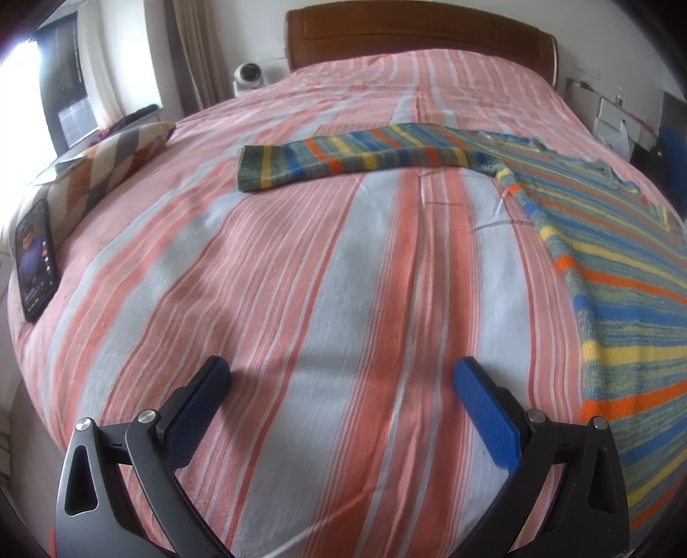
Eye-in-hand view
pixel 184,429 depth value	5.8 cm
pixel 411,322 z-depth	10.4 cm
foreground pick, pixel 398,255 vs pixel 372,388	pixel 372,388
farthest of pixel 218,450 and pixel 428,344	pixel 428,344
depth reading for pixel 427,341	9.8 cm
